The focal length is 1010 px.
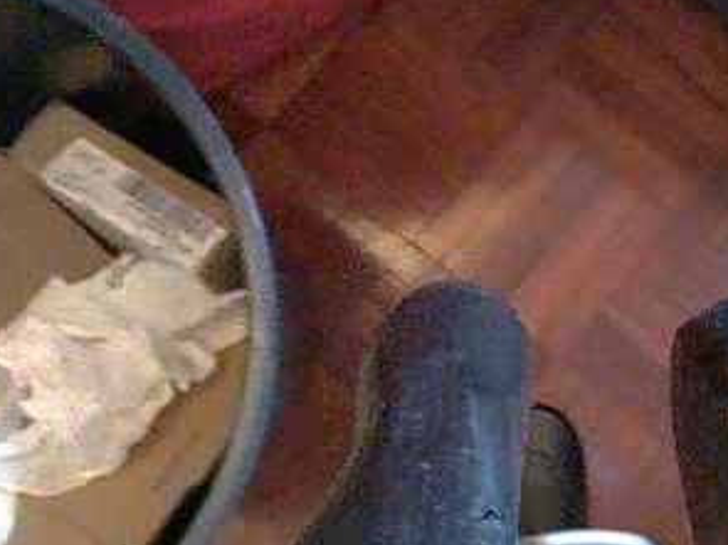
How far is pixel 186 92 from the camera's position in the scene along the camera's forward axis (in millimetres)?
404

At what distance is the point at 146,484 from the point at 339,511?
1.431 ft

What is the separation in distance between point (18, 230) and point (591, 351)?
34.3cm

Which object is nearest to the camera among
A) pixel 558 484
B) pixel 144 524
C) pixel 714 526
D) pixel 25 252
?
pixel 714 526

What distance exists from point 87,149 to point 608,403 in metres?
0.345

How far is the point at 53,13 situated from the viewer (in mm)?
423

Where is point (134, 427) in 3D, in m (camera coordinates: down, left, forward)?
(0.076, 0.109, 0.499)

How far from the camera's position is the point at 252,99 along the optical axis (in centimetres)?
67.5

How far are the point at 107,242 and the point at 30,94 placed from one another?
0.269ft

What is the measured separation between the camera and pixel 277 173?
0.669 m

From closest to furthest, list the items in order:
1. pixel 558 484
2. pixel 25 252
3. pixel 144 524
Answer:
pixel 144 524, pixel 25 252, pixel 558 484

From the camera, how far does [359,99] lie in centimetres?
66.9

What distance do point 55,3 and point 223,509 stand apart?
0.675ft

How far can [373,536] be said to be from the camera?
63 mm

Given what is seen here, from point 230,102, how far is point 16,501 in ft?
0.959

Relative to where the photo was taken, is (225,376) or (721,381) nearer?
(721,381)

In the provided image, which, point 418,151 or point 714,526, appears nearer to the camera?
point 714,526

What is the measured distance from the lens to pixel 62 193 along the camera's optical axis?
0.524 metres

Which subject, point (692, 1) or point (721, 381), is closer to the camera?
point (721, 381)

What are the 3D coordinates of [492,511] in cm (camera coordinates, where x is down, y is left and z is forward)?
(1.6, -0.9, 6.5)

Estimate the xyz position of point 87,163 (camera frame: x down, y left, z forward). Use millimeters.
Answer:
(-54, 136, 523)

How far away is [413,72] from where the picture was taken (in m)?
0.667

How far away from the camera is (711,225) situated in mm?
630
